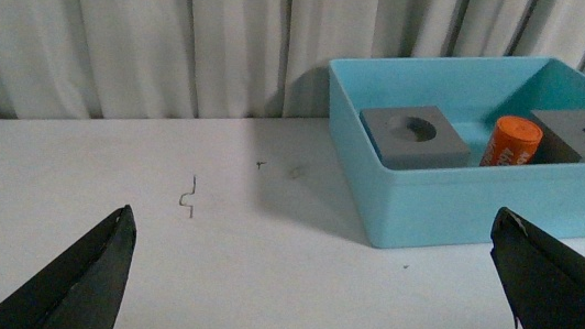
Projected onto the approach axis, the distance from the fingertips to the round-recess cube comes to 31.7 centimeters.
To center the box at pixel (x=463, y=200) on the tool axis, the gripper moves 17.0 centimeters right and 19.0 centimeters down.
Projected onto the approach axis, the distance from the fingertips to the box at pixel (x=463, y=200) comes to 22.6 centimeters.
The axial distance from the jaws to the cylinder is 29.3 centimeters.
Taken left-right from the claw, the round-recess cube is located 15.2 centimeters right.
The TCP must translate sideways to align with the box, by 17.0 centimeters right.
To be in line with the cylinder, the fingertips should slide 24.3 centimeters right.
